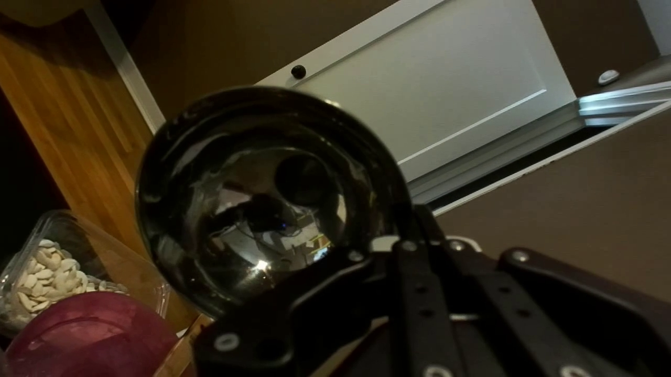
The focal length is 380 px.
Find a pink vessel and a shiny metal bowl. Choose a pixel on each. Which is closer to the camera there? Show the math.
Pink vessel: at (94, 335), depth ≈ 31.6 cm
Shiny metal bowl: at (267, 199), depth ≈ 20.3 cm
Compare the depths: 20.3 < 31.6
Closer: shiny metal bowl
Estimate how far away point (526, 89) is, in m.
2.226
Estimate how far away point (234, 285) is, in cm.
19.6
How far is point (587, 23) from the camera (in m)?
2.217
